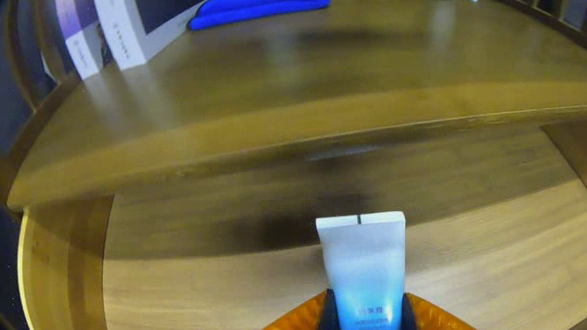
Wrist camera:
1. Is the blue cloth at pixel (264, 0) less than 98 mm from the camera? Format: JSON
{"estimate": false}
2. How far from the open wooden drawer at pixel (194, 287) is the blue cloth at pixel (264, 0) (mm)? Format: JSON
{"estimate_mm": 286}
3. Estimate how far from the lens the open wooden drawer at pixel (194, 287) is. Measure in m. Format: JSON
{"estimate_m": 0.193}
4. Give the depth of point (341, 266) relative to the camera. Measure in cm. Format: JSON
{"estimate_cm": 11.6}
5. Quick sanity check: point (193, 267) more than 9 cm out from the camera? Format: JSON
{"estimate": true}
